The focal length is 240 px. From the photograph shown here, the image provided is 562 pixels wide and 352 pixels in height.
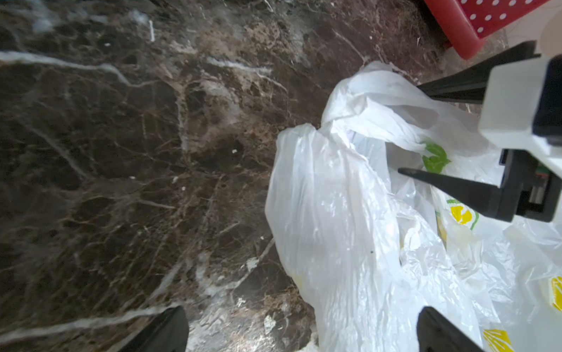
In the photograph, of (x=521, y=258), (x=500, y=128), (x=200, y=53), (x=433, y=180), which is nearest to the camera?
(x=500, y=128)

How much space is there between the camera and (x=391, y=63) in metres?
0.269

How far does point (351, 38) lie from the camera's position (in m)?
0.240

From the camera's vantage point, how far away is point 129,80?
0.461ft

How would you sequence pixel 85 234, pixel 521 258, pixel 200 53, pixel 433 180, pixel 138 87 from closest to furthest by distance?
pixel 85 234 < pixel 138 87 < pixel 200 53 < pixel 433 180 < pixel 521 258

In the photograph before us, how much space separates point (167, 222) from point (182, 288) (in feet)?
0.116

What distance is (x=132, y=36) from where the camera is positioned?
14.5 cm

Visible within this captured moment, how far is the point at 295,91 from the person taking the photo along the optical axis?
0.195m

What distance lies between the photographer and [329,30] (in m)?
0.226

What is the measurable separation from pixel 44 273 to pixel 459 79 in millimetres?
274

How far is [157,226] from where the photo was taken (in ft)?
0.441

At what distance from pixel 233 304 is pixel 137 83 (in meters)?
0.133

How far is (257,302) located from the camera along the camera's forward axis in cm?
15.3

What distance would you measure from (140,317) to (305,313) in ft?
0.339

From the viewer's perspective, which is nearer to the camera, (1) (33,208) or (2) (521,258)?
(1) (33,208)

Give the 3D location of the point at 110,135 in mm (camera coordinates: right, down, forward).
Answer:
(-88, -20, 132)

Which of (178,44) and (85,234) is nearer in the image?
(85,234)

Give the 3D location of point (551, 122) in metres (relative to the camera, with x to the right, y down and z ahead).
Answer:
(0.106, -0.020, 0.085)

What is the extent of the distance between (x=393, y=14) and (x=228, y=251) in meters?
0.315

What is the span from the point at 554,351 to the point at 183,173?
346 mm

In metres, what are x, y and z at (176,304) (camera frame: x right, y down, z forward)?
(-0.057, 0.067, 0.132)

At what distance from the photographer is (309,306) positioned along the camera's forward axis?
170 mm

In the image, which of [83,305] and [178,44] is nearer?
[83,305]
